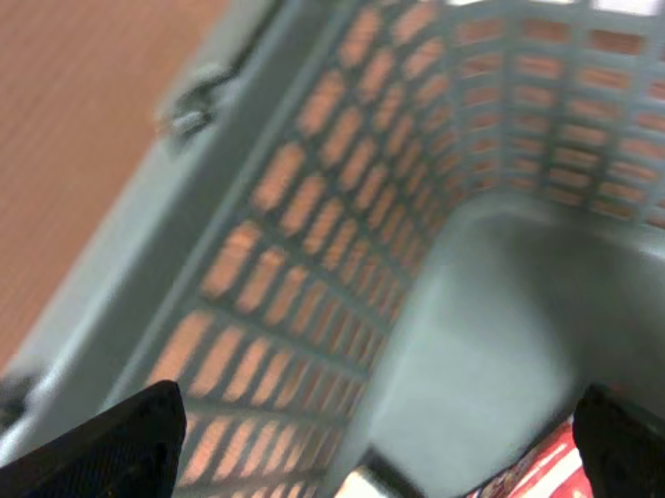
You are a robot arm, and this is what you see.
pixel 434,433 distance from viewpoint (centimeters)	31.2
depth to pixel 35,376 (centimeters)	12.6
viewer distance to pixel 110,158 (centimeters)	35.0
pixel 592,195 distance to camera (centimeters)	30.4
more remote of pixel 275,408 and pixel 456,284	pixel 456,284
